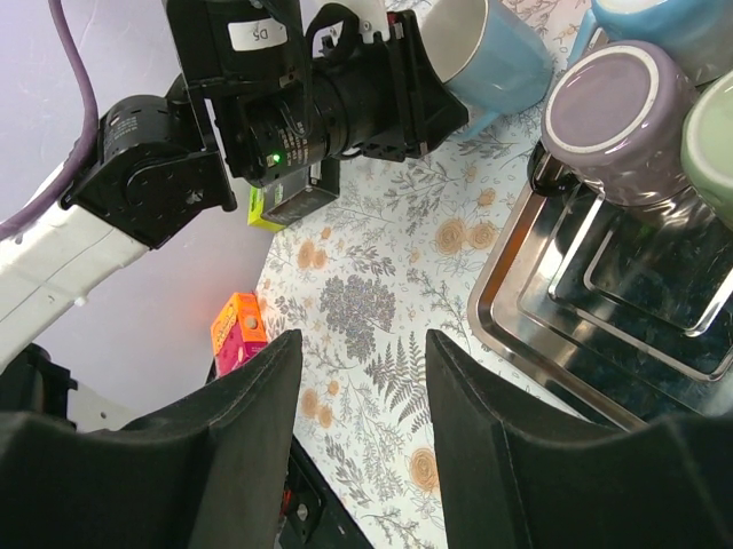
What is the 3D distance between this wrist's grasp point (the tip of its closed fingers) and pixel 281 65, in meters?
0.171

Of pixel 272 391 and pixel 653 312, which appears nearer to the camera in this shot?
pixel 272 391

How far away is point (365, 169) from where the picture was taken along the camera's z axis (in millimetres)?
610

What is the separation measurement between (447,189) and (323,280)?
234 mm

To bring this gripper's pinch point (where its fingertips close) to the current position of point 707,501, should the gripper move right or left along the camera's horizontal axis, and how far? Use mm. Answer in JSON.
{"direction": "right", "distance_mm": 25}

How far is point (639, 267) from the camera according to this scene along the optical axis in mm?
329

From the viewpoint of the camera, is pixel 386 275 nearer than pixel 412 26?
No

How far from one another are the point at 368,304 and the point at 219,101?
343 millimetres

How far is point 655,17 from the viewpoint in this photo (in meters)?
0.270

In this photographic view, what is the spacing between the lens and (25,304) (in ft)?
0.913

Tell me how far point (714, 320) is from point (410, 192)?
32.8cm

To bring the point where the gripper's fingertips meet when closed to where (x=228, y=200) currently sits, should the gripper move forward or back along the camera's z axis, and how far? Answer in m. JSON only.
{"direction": "forward", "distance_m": 0.123}

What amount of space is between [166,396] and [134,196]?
2.259 feet

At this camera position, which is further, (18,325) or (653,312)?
(653,312)

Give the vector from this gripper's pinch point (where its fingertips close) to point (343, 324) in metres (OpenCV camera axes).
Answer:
(-0.030, 0.039, 0.441)

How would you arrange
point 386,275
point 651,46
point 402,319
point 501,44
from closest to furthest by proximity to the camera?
point 651,46
point 501,44
point 402,319
point 386,275

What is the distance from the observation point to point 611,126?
0.905ft

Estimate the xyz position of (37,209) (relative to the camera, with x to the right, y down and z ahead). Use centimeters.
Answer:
(-18.9, -4.0, 25.5)

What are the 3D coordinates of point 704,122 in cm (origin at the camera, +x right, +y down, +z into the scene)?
(17.8, -8.3, 23.4)

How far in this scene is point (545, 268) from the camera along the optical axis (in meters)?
0.386

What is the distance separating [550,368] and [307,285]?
0.392 m

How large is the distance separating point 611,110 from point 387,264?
0.307 m

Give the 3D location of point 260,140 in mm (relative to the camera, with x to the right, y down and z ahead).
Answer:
(-62, -82, 263)

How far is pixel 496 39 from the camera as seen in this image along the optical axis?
34.3 cm

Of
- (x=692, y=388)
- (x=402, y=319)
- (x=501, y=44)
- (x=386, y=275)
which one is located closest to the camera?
(x=692, y=388)

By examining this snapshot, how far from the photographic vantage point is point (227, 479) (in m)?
0.070

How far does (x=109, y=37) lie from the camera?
0.600 metres
